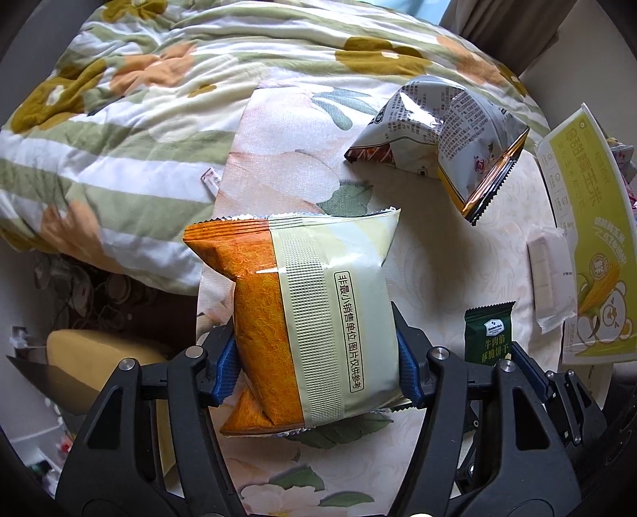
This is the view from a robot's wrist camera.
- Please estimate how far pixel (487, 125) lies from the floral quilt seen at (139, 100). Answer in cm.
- 61.4 cm
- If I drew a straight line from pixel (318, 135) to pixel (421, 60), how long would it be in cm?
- 62.2 cm
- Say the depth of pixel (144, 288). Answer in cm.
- 65.0 cm
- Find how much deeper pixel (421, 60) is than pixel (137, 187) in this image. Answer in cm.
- 15.9 cm
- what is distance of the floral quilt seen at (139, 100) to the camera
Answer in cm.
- 36.6 cm
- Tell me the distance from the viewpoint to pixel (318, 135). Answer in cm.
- 17.4 cm
